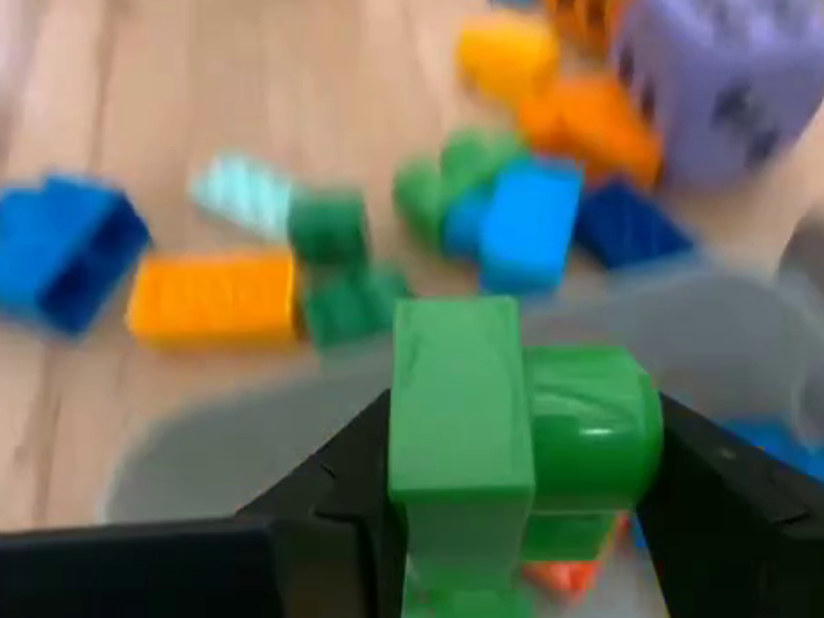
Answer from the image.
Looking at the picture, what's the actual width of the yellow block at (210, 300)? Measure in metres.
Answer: The yellow block at (210, 300): about 0.039 m.
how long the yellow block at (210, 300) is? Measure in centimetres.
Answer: About 6.8 cm, I think.
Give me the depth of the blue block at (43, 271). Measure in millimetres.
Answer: 231 mm, roughly.
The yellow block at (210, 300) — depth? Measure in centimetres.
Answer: Around 23.7 cm.
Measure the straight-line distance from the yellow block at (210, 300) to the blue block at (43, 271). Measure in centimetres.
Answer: It's about 6.6 cm.
